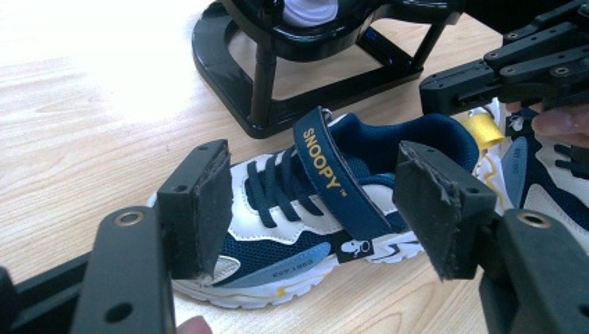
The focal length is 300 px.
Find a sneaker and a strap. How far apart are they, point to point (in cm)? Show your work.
Sneaker: at (317, 219), depth ≈ 17.0 cm
Strap: at (356, 212), depth ≈ 15.9 cm
Offset in the image plane ≈ 2.0 cm
Depth offset = 17.0 − 15.9 = 1.1 cm
Total distance = √(offset in the image plane² + depth offset²) = √(2.0² + 1.1²) = 2.3 cm
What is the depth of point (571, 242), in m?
0.061
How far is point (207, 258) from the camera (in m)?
0.084
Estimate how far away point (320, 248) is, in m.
0.173
